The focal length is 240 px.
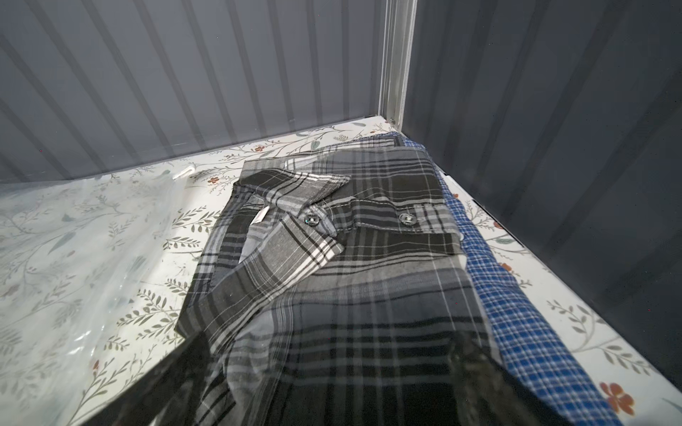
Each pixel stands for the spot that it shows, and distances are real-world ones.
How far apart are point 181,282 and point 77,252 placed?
0.14 meters

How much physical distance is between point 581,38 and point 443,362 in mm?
270

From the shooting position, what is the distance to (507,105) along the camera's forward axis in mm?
279

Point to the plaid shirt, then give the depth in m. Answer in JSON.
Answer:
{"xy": [332, 228], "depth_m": 0.222}

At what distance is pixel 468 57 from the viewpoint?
1.036ft

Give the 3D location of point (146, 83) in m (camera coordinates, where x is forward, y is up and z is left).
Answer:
(0.357, 0.177, 0.279)

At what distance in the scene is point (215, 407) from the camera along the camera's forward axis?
14.8 cm

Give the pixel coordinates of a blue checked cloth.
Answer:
[517, 313]

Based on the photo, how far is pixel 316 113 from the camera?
461 mm

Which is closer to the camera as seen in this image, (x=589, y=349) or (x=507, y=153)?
(x=589, y=349)

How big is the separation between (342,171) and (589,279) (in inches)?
10.68

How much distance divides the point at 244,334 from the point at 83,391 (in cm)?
12.1

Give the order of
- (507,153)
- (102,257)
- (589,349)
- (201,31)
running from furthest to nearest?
1. (201,31)
2. (507,153)
3. (102,257)
4. (589,349)

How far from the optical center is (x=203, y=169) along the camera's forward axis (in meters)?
0.38

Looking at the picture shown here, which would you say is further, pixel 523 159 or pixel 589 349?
pixel 523 159

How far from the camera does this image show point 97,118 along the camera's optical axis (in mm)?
364

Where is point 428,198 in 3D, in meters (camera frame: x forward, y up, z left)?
(0.239, 0.011, -0.095)

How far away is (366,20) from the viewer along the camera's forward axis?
15.59 inches

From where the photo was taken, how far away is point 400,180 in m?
0.26
